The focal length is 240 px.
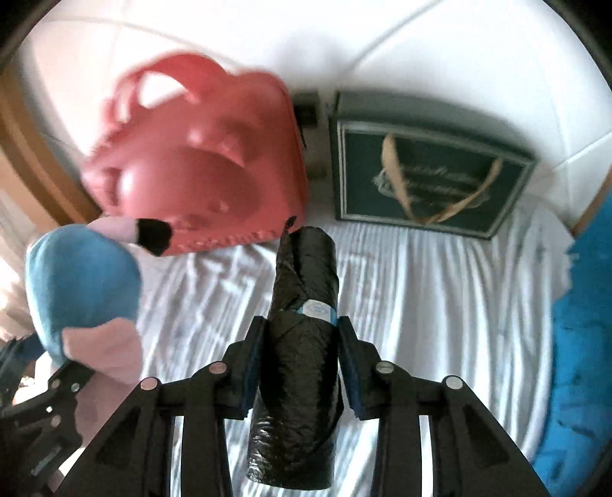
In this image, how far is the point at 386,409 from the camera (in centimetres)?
5.9

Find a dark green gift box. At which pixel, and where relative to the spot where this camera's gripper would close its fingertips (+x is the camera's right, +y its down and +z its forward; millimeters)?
(432, 183), offset (178, -142, 145)

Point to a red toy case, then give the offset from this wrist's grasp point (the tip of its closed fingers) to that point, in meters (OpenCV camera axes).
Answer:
[199, 172], offset (-0.125, -0.144, 0.124)

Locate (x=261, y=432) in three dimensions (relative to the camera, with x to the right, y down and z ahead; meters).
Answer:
(-0.016, 0.068, 0.075)

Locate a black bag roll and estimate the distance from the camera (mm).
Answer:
[300, 344], 99 mm

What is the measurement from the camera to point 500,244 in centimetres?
28.5

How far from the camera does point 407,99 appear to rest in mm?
253

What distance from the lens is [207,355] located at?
27.9 centimetres

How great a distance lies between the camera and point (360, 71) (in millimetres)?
282

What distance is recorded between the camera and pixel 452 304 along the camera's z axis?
0.26 meters

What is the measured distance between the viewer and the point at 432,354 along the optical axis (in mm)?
233

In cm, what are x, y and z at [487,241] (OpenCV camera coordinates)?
(30.2, -3.1, 29.5)

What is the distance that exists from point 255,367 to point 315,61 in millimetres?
415

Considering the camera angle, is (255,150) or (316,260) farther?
(255,150)

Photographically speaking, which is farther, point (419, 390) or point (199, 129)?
point (199, 129)

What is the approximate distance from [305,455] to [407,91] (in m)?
0.44

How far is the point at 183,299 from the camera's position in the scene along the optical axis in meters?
0.33

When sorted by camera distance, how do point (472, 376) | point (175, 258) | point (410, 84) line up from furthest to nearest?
point (175, 258)
point (410, 84)
point (472, 376)

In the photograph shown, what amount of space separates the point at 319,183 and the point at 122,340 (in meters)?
0.39

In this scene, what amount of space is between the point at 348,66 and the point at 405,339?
41.0cm
